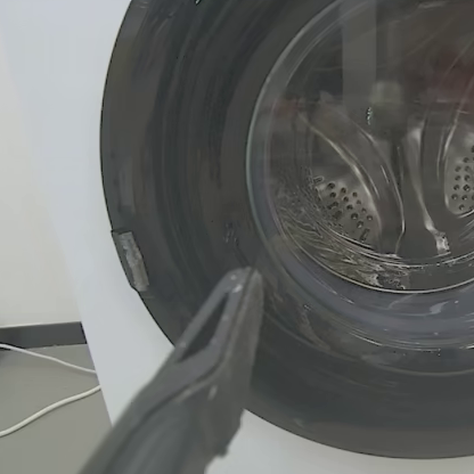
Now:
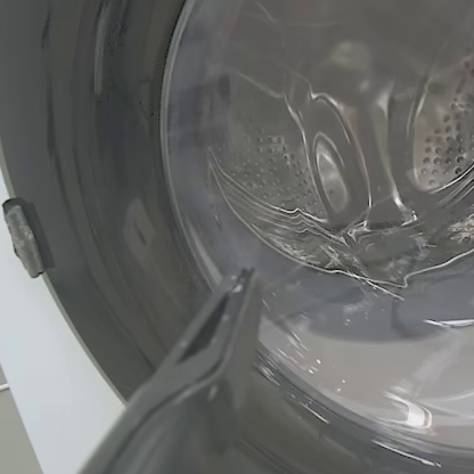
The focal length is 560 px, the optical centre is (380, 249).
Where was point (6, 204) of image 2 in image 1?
[114, 232]
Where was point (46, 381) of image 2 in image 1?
[132, 381]
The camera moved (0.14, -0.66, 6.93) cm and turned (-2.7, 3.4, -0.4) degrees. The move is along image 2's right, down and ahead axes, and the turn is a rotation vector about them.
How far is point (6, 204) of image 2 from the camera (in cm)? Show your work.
Match in image 1: (114, 232)
Lens distortion: small
With the camera's turn undone = (114, 232) rotated by (2.7, -3.4, 0.4) degrees = (71, 203)
Shift in x = 71 − 6 = 65 px
Pixels from centre = 71 − 380 = -309 px
Depth = (focal length × move right − pixels from centre × move ahead) ÷ shift = (560 × 0.14 − (-309) × 6.93) ÷ 65 = (78.4 − (-2141.37)) ÷ 65 = 2219.77 ÷ 65 = 34.2 cm
